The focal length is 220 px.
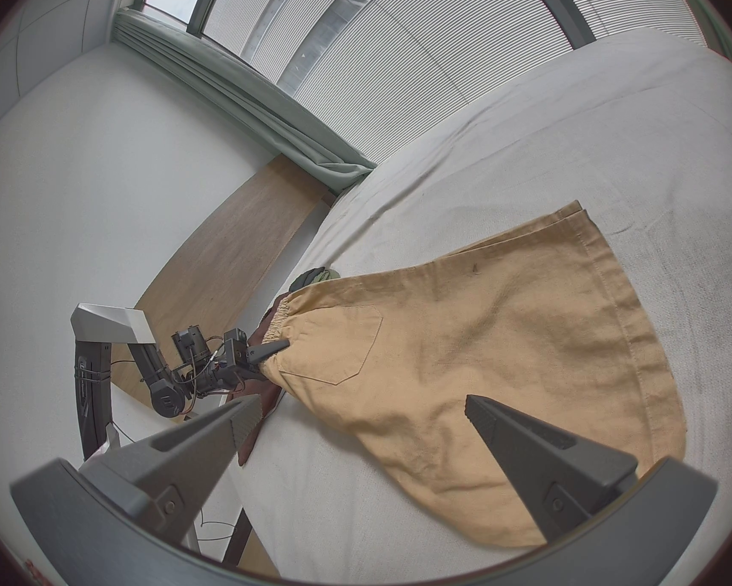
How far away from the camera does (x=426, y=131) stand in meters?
0.955

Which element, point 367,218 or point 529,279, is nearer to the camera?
point 529,279

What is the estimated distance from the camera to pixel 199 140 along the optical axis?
2.917 feet

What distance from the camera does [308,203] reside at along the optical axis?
1.234 metres

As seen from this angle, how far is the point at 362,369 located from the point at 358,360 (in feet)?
0.044

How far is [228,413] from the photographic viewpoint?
68 millimetres

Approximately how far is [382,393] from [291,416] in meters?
0.241

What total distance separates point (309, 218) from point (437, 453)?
50.78 inches

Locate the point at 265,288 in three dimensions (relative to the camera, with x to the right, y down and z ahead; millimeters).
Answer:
(-478, -22, 994)

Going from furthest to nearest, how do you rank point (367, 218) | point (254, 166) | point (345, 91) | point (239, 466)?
point (254, 166)
point (345, 91)
point (367, 218)
point (239, 466)

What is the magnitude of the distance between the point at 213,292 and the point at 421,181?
2.935 ft

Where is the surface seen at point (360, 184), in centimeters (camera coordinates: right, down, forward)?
(-2.6, -58.5, 111.8)

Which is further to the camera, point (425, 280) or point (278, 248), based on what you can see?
point (278, 248)

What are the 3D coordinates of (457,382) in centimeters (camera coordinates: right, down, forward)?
(7.9, 7.7, 17.5)

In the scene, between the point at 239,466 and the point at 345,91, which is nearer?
the point at 239,466

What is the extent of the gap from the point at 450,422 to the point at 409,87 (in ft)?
4.163

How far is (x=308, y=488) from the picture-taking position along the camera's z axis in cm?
22.7

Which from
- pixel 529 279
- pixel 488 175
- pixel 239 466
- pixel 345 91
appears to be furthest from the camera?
pixel 345 91

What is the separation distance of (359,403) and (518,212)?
0.300m

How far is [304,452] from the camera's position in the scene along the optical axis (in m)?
0.275

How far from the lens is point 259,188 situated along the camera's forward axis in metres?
1.055

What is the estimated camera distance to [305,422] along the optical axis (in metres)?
0.317

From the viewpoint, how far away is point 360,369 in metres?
0.244
